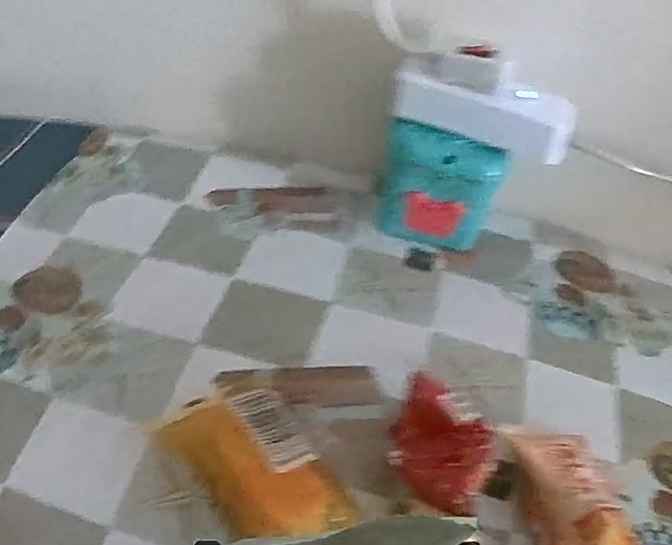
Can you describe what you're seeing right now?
I see a table with a checked, patterned cover, some colourful packets at the front, and a teal container with a white electrical unit by the wall.
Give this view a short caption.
Packets on a checked tabletop
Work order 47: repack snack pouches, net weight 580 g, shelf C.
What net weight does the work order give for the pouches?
580 g
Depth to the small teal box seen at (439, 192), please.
399 mm from the camera.
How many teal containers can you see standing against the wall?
There is one teal container.
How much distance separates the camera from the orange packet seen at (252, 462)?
It's about 253 mm away.
